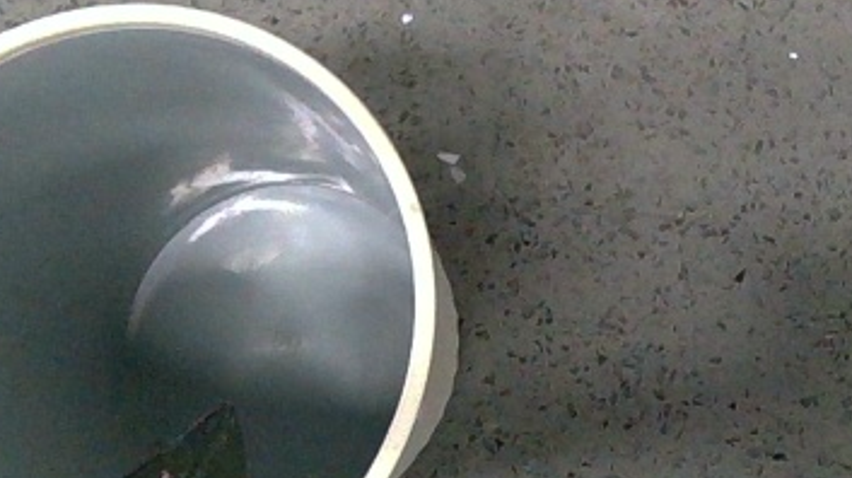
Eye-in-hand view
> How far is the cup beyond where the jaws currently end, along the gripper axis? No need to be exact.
Roughly 9 cm.
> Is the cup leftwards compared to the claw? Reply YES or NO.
YES.
